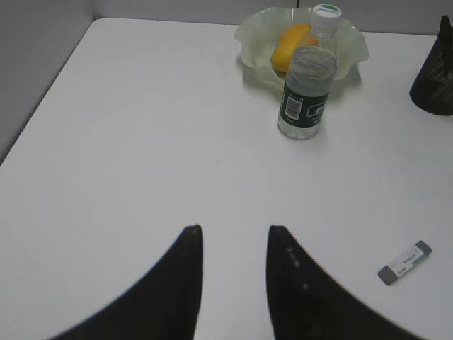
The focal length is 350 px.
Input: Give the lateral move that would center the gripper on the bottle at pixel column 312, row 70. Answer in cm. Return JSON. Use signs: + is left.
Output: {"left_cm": -9.6}
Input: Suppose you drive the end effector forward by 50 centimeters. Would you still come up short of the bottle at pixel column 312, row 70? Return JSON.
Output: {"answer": false}
